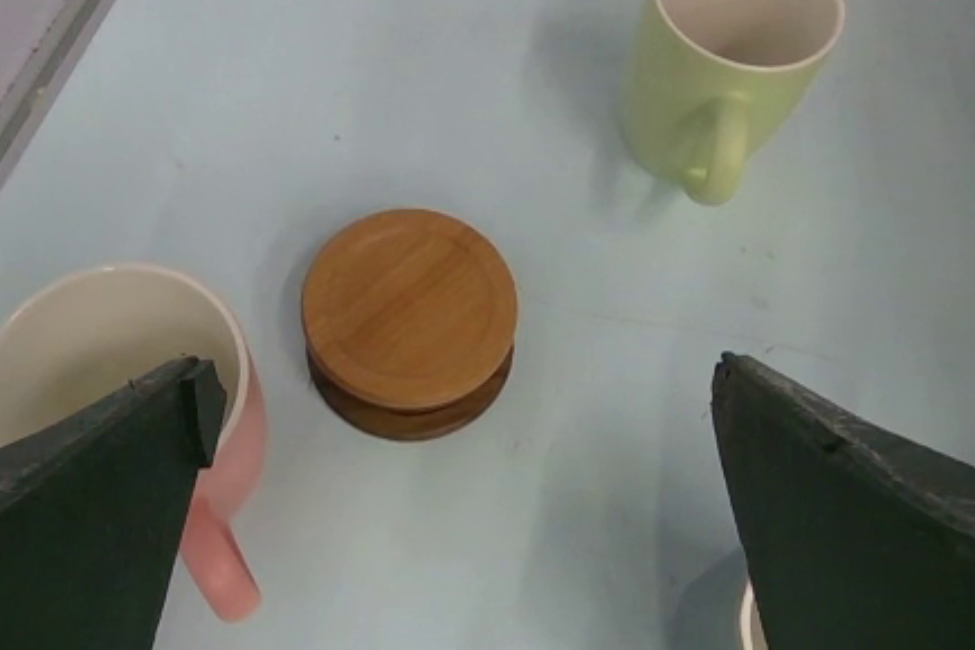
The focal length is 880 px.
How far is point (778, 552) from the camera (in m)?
0.118
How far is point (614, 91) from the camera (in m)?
0.462
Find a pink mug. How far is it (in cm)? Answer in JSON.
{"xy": [104, 327], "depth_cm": 29.9}
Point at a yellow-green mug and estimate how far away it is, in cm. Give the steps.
Location: (742, 19)
Edges: (645, 8), (797, 104)
Size in pixels = √((797 - 645)² + (104 - 8)²) = 180 px
True size ≈ 7.6 cm
Depth = focal length · true size / size in pixels = 880 · 7.6 / 180 = 37.2 cm
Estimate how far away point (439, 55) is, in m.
0.466
